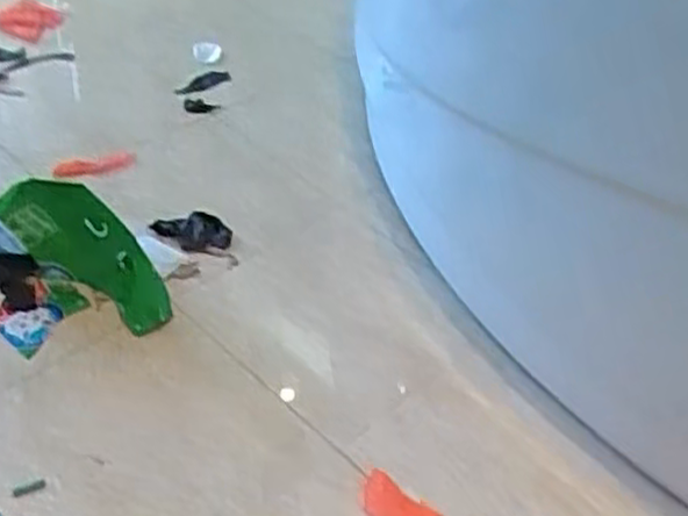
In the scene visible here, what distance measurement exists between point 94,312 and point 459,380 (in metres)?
0.41

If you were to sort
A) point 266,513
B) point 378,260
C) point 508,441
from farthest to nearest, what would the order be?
point 378,260 > point 508,441 > point 266,513

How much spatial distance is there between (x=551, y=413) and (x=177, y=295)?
0.44 m

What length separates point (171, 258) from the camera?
3.360 feet

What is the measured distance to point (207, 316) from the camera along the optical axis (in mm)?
1008

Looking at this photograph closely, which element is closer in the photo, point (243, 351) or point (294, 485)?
point (294, 485)

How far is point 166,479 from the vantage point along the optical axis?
0.88 m

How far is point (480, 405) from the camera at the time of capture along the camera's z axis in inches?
38.81

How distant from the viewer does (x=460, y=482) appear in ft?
3.02

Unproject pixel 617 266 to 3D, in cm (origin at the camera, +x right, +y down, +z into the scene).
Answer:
(32.3, 1.0, 103.5)

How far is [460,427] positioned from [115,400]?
1.224 ft

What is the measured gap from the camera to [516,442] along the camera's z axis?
965mm

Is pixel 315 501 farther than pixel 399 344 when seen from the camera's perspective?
No

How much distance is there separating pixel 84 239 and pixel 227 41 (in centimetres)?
36.2

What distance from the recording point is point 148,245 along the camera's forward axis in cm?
102.1

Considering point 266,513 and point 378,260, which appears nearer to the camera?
point 266,513

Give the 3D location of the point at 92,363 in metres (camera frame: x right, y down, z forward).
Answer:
(-0.267, 0.112, 0.938)

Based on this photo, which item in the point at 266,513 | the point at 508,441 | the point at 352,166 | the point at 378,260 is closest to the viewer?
the point at 266,513

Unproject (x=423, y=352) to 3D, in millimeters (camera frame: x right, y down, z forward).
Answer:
(91, 109, 1010)

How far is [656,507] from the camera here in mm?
936

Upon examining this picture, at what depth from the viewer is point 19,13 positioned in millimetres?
1019

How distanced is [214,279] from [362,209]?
8.41 inches

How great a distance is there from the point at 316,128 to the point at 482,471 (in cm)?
52.1
